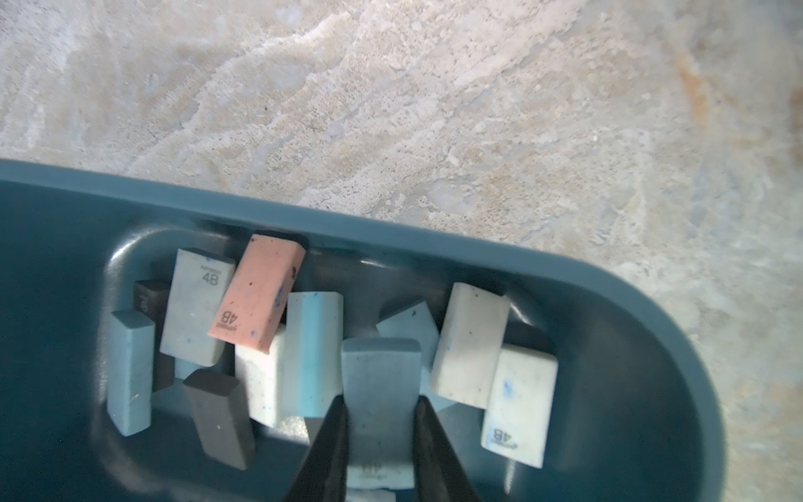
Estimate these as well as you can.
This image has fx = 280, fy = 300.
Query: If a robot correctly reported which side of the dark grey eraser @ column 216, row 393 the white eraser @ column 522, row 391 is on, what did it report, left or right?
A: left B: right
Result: B
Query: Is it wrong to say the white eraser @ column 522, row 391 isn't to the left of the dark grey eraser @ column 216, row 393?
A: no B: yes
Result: A
